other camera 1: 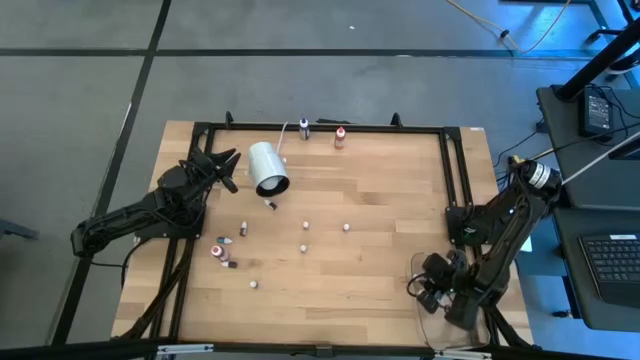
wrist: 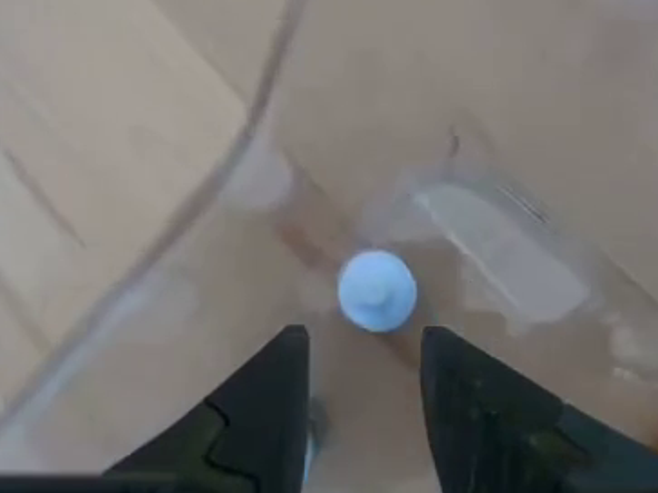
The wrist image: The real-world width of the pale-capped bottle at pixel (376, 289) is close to 2.2 centimeters.
